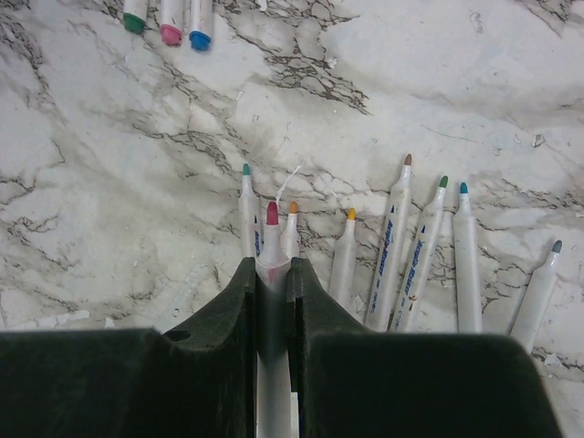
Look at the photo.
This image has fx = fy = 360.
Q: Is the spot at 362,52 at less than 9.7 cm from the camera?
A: no
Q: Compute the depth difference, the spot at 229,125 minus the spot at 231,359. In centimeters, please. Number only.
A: 15.4
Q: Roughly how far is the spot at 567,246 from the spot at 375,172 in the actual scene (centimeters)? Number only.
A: 12.3
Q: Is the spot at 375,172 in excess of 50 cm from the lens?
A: no
